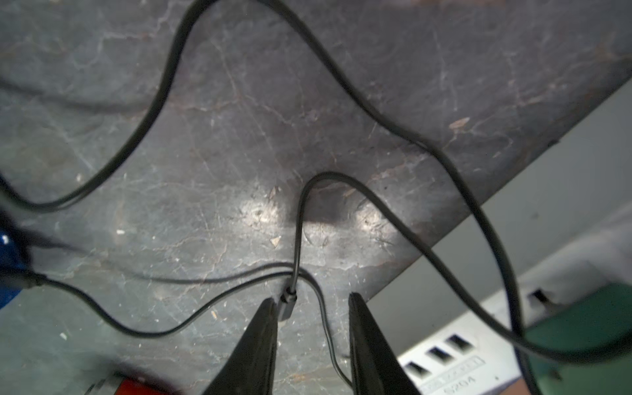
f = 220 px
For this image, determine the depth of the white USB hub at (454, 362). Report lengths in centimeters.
approx. 9.3 cm
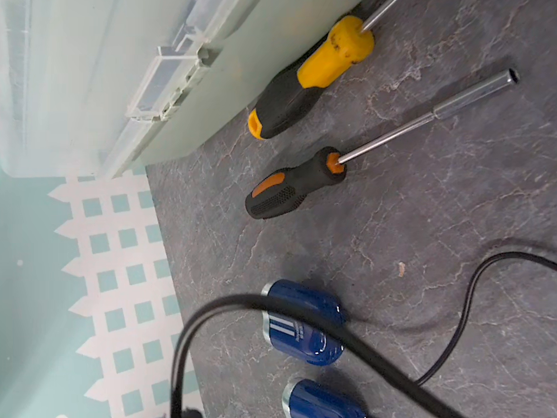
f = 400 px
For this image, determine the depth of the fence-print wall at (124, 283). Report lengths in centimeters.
approx. 61.4 cm
